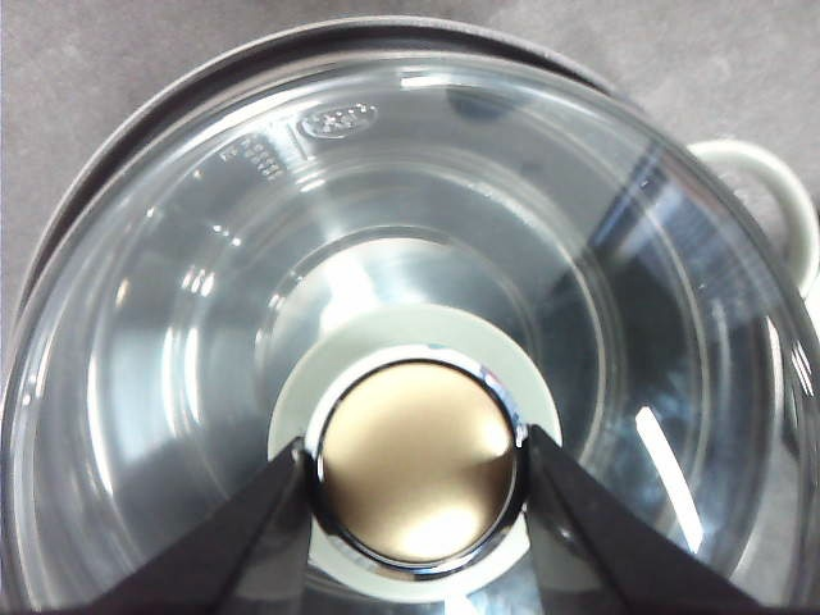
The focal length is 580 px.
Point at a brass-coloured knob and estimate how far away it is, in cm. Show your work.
Pixel: (417, 451)
Endpoints: (418, 361), (418, 564)
Size in the image = 564 - 361 = 203 px
Actual size: about 4.0 cm
Depth = focal length * actual size / size in the image = 580 * 4.0 / 203 = 11.4 cm
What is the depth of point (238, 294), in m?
0.254
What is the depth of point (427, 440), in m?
0.118
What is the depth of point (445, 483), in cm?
11.6
